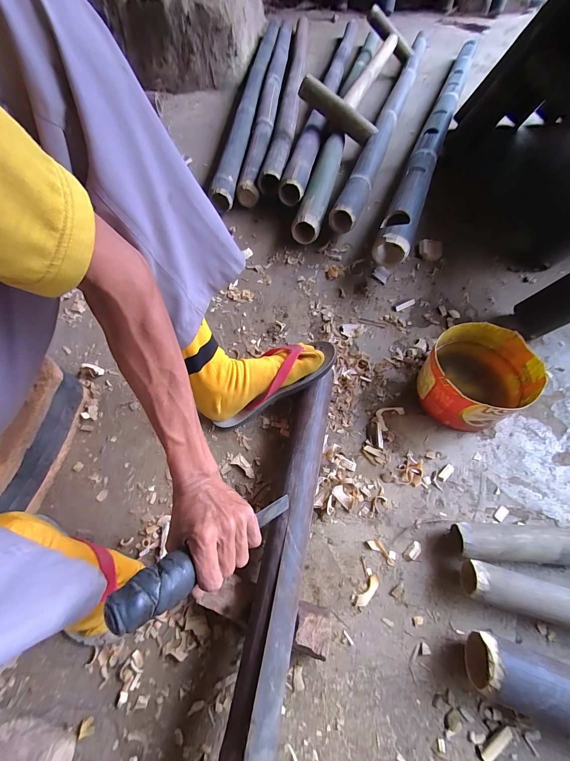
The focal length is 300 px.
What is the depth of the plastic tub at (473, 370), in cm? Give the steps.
Edge pixels: (416, 377), (547, 376)
Physical span ≈ 21.2 cm
Span in the image = √((547 - 416)² + (377 - 376)²) = 131 px
Depth = focal length × physical span / span in the image = 300 × 21.2 / 131 = 48.5 cm
